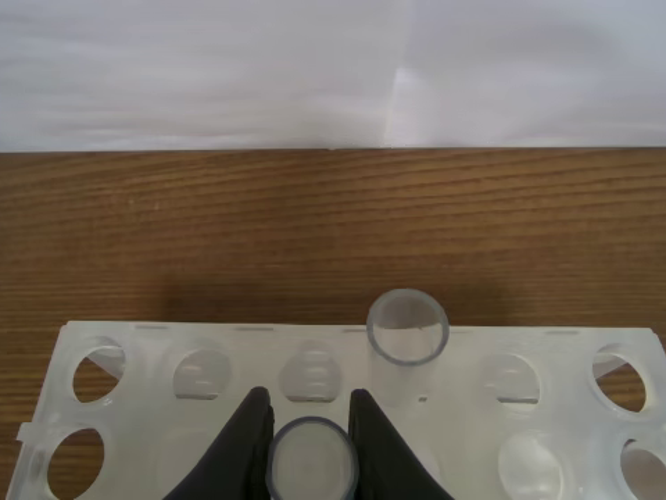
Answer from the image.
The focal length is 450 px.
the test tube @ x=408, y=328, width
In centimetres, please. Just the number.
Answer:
2.1
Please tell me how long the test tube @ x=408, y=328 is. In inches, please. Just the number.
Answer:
1.4
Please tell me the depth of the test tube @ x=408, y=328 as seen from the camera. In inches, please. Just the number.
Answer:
5.4
